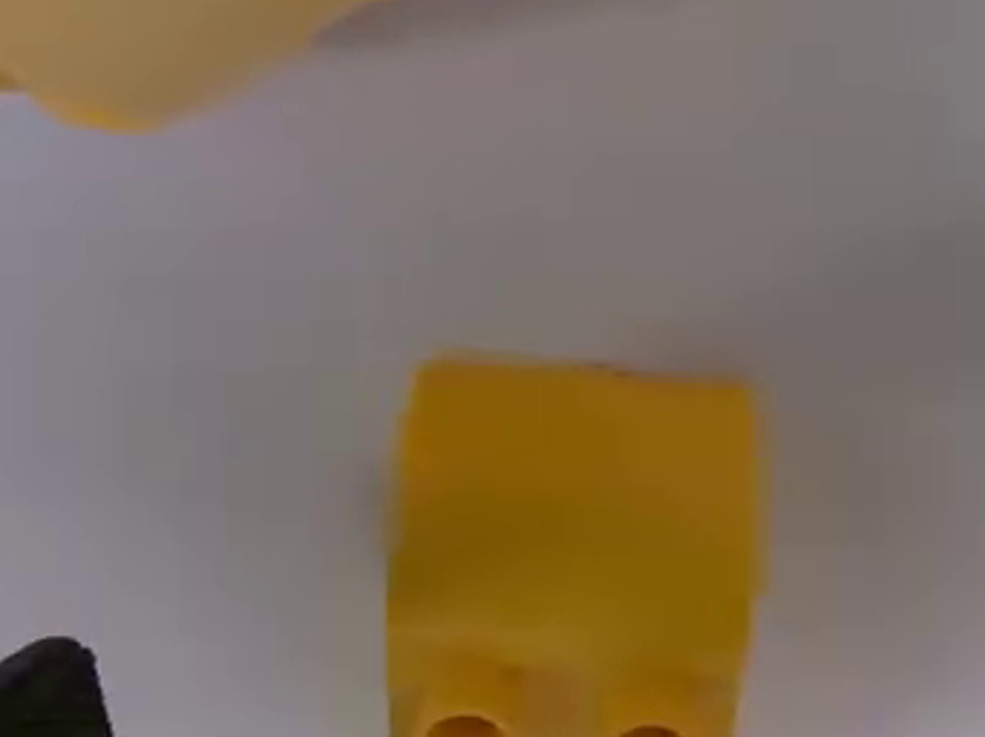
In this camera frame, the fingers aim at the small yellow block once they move up.
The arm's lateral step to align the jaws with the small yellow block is 0.6 cm left.
